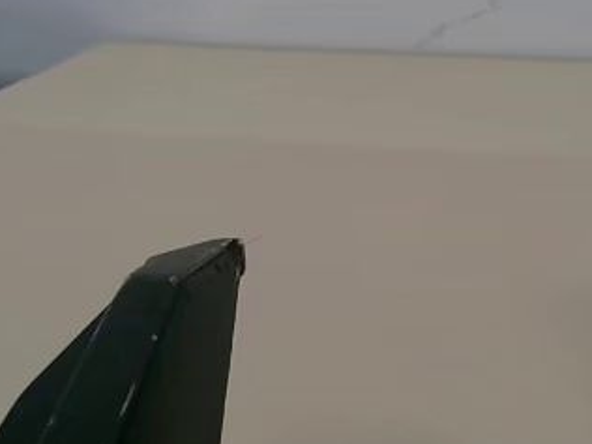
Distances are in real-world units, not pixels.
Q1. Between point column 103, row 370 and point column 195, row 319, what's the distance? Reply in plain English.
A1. Going straight from point column 103, row 370 to point column 195, row 319 covers 0.014 m.

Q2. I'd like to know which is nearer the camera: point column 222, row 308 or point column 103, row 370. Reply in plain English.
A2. Of point column 222, row 308 and point column 103, row 370, the shallower in depth is point column 103, row 370.

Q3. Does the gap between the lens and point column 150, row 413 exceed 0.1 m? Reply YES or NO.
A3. NO

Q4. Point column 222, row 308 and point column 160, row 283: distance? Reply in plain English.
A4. The Euclidean distance from point column 222, row 308 to point column 160, row 283 measures 0.015 m.

